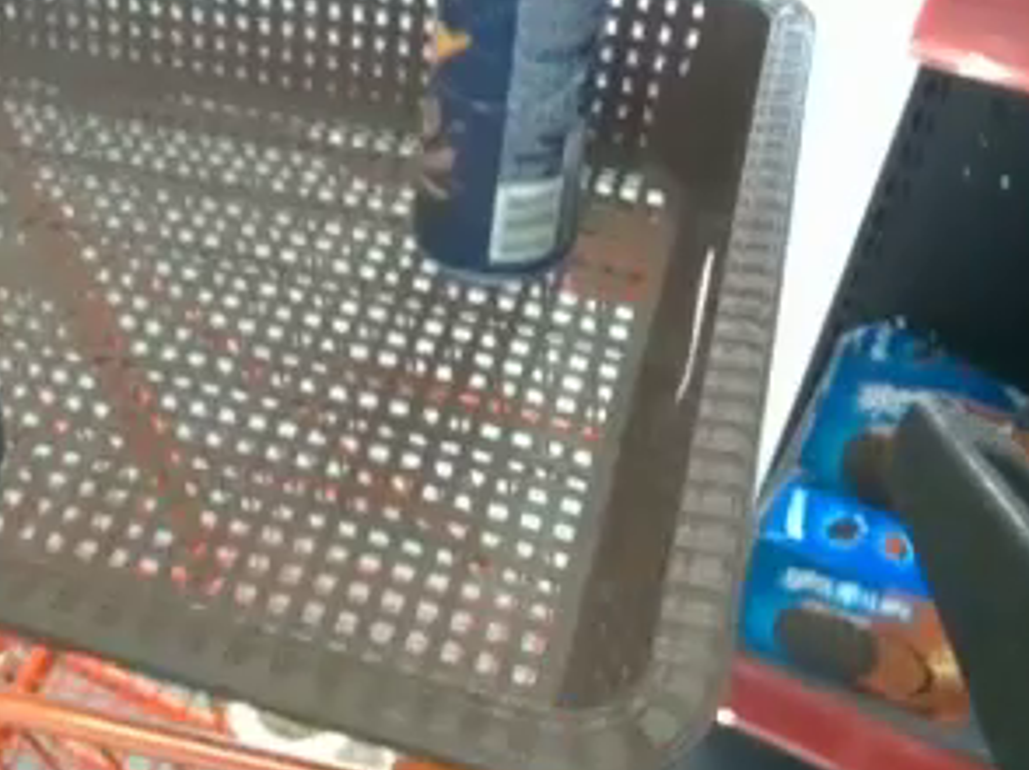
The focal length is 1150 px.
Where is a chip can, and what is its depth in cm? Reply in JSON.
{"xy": [512, 64], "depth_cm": 36.3}
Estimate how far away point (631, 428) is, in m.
0.382
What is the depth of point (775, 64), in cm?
40.3
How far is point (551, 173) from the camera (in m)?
0.396
